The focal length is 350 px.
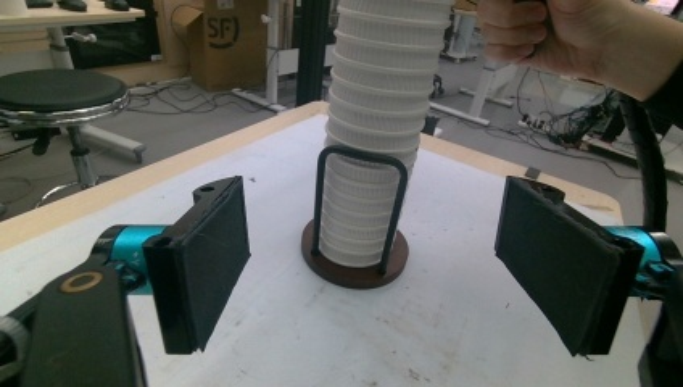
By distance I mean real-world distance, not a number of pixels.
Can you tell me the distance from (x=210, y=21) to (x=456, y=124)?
186.2 centimetres

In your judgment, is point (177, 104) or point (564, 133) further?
point (564, 133)

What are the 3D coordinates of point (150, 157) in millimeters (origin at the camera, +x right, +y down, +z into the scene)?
(-917, -174, 1670)

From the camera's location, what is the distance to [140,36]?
7.786 feet

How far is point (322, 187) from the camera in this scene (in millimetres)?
292

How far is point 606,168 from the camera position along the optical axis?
229.7cm

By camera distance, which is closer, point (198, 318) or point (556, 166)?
point (198, 318)

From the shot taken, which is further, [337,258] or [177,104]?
[177,104]

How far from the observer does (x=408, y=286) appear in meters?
0.327

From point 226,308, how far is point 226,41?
252.7 centimetres

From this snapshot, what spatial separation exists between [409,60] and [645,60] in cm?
18.6

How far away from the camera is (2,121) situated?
83.0 cm

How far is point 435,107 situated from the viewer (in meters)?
2.859

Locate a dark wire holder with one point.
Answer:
[360, 215]

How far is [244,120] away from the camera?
2165mm

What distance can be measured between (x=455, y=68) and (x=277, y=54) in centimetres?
244.7

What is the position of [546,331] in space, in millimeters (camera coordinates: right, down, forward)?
(178, 120, 301)

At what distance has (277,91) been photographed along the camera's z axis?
2615mm
